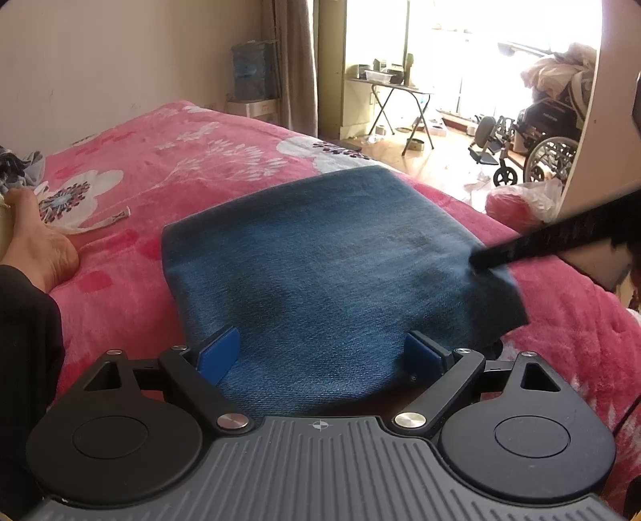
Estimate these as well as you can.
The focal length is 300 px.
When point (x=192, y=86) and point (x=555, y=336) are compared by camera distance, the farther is point (x=192, y=86).
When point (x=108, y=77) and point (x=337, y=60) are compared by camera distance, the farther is point (x=337, y=60).
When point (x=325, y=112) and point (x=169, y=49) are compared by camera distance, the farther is point (x=325, y=112).
